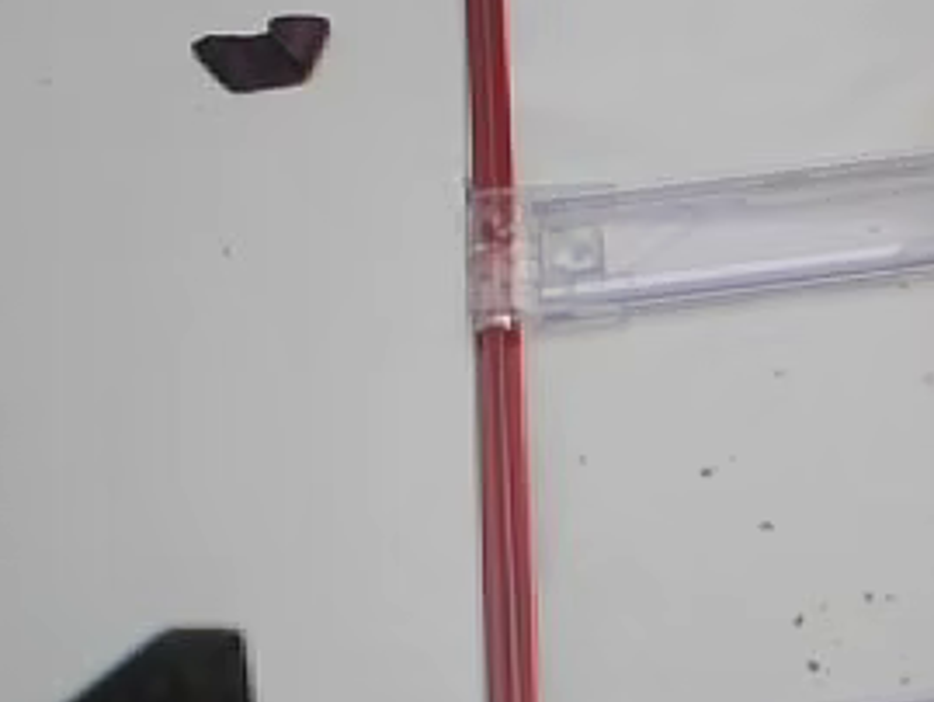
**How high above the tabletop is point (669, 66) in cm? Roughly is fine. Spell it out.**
zero centimetres

